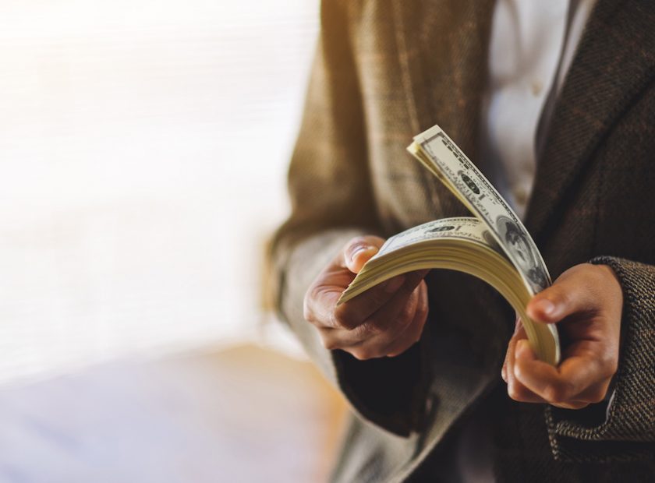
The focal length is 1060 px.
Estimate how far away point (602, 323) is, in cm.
57.1
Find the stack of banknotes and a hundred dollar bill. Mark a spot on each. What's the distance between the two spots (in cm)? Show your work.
Stack of banknotes: at (467, 242), depth ≈ 55.5 cm
Hundred dollar bill: at (482, 203), depth ≈ 55.3 cm
Offset across the image ≈ 2.2 cm
Depth offset = 55.5 − 55.3 = 0.2 cm
Distance = √(offset across the image² + depth offset²) = √(2.2² + 0.2²) = 2.2 cm
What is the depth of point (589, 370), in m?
0.550
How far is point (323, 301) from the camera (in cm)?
63.8
